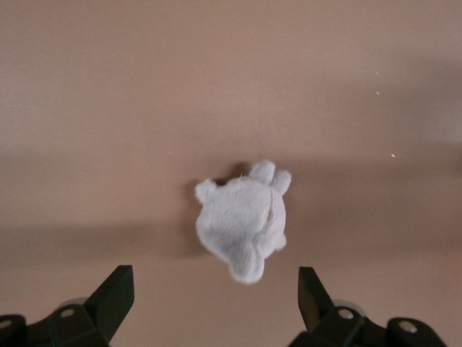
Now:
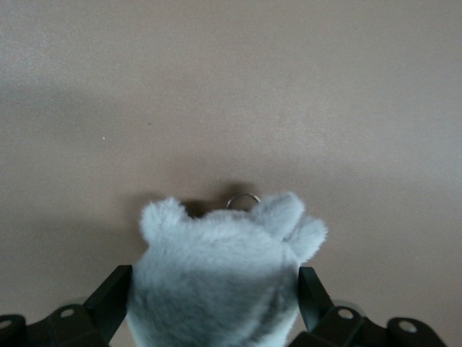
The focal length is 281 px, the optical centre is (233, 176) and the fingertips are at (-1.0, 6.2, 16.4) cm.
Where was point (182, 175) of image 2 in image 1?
[212, 164]
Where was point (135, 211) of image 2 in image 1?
[190, 191]
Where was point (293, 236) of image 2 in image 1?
[274, 181]
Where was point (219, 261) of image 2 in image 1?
[240, 200]
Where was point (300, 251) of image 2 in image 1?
[279, 189]
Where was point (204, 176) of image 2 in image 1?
[222, 163]
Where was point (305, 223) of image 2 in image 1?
[278, 173]
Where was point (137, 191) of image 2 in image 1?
[189, 180]
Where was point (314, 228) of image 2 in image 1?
[284, 175]
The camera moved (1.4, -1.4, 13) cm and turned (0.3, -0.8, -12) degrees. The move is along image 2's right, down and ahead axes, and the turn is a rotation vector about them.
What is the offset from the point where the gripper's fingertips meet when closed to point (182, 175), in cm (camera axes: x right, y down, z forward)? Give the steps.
Match in image 1: (212, 164)
Lens distortion: small
Corrected for the turn = (212, 164) rotated by (-0.3, 0.8, 12) degrees = (219, 162)
Parallax in x = 219 - 182 = 37 px
Pixels from centre = 219 - 233 = -14 px
Depth = (focal length * move right - pixels from centre * move ahead) / parallax = (281 * 1.4 - (-14) * 13) / 37 = (393.4 - (-182)) / 37 = 575.4 / 37 = 15.6 cm
Right of the camera = (x - centre x) * depth / focal length = (182 - 233) * 15.6 / 281 = -2.8 cm
Down from the camera = (y - centre y) * depth / focal length = (175 - 176) * 15.6 / 281 = -0.1 cm
From the fingertips = (right, down, depth) - fingertips = (-2.8, -0.1, 15.6) - (-1.0, 6.2, 16.4) = (-1.8, -6.3, -0.8) cm
Between the fingers? no
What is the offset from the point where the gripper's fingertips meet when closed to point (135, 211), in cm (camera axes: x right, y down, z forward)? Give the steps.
Match in image 1: (190, 191)
Lens distortion: small
Corrected for the turn = (190, 191) rotated by (-0.3, 0.8, 12) degrees = (192, 184)
Parallax in x = 192 - 135 = 57 px
Pixels from centre = 192 - 233 = -41 px
Depth = (focal length * move right - pixels from centre * move ahead) / parallax = (281 * 1.4 - (-41) * 13) / 57 = (393.4 - (-533)) / 57 = 926.4 / 57 = 16.3 cm
Right of the camera = (x - centre x) * depth / focal length = (135 - 233) * 16.3 / 281 = -5.7 cm
Down from the camera = (y - centre y) * depth / focal length = (211 - 176) * 16.3 / 281 = 2.0 cm
From the fingertips = (right, down, depth) - fingertips = (-5.7, 2.0, 16.3) - (-1.0, 6.2, 16.4) = (-4.7, -4.2, -0.1) cm
Between the fingers? no
